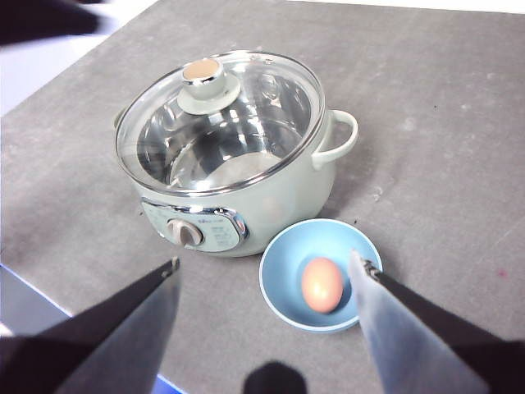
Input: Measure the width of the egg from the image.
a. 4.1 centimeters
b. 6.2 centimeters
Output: a
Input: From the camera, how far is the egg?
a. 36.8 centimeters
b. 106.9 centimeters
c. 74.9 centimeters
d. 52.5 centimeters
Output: a
